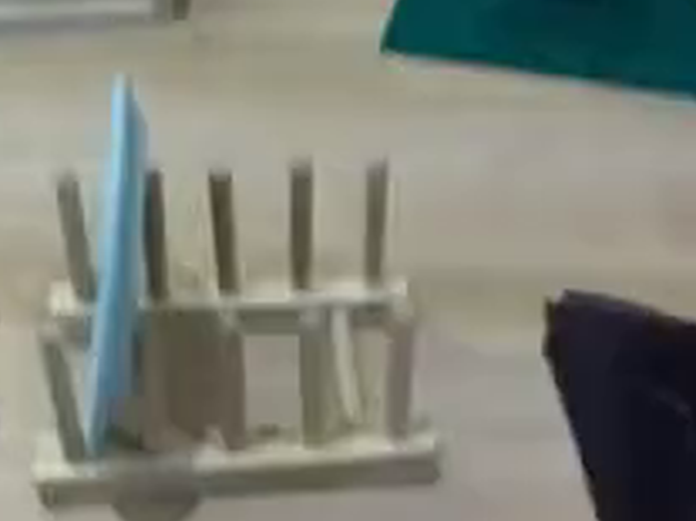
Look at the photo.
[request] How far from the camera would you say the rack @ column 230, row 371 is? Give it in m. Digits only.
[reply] 0.404
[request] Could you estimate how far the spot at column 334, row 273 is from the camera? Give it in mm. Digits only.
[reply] 463
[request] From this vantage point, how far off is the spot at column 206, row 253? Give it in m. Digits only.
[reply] 0.467
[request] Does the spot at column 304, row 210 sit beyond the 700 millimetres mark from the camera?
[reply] No
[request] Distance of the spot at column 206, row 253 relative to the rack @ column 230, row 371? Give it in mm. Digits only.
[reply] 76
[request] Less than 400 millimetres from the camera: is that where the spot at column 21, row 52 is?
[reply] No
